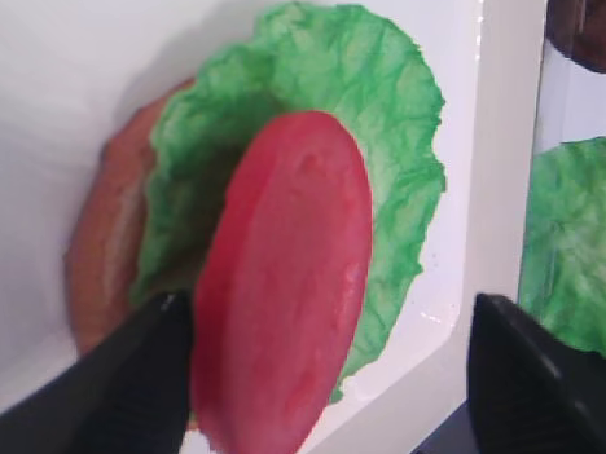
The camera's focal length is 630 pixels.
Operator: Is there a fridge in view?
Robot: Nope
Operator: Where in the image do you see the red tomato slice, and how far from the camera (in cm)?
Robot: (288, 277), 13.5 cm
